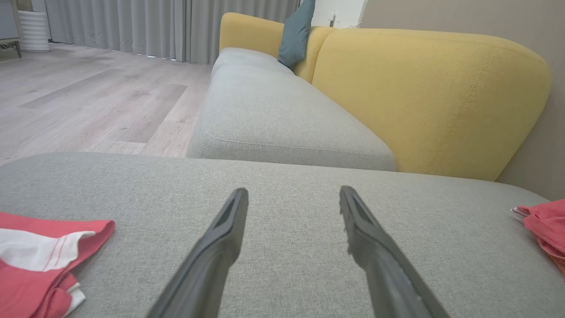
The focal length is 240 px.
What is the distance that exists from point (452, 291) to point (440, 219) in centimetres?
12.6

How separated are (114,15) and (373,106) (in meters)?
3.590

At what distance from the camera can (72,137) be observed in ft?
3.481

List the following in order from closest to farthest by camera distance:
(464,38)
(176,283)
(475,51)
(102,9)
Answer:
(176,283) → (475,51) → (464,38) → (102,9)

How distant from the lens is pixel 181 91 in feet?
6.701

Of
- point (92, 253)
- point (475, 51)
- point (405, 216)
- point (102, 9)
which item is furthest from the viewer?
point (102, 9)

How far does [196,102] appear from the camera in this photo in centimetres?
183.6

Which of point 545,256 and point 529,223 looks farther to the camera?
point 529,223

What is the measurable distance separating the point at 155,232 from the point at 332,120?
60.0 cm

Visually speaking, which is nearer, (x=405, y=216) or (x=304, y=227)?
(x=304, y=227)

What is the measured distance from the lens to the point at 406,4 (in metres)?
1.224

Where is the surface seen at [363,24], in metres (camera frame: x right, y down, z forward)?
(0.562, -0.939, 1.652)

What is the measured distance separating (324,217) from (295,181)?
8.6cm

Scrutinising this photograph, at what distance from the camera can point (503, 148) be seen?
0.610 m

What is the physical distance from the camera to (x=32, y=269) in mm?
156

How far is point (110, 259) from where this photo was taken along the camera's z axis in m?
0.187

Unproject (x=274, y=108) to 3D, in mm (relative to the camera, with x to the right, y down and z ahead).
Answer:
(-22, -148, 701)

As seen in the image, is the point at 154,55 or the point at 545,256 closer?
the point at 545,256

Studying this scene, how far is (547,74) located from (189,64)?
3433mm

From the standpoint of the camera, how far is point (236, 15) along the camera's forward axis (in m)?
2.566

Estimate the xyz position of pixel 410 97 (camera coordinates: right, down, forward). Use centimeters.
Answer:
(38.2, -18.3, 69.1)

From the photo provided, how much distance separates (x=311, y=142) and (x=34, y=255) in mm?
506

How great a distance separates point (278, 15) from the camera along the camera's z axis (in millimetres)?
3342
